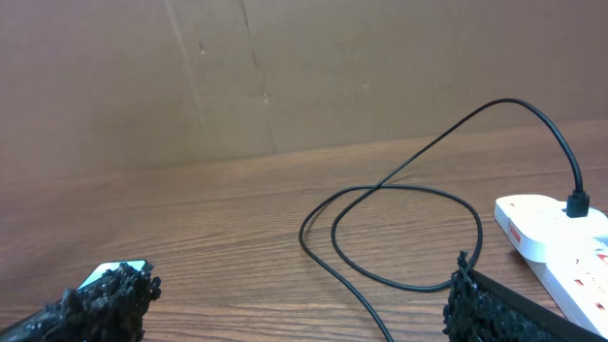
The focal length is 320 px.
Along the camera's viewing axis, the socket at (561, 241) is 25.9 centimeters out.
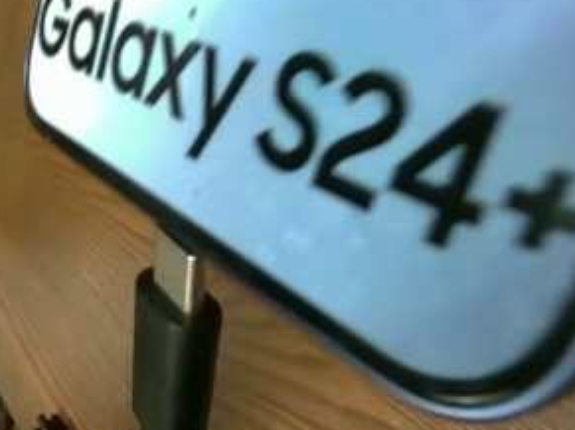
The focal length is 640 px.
Along the camera's viewing axis, the surface at (410, 42) is 4.7 centimeters out.
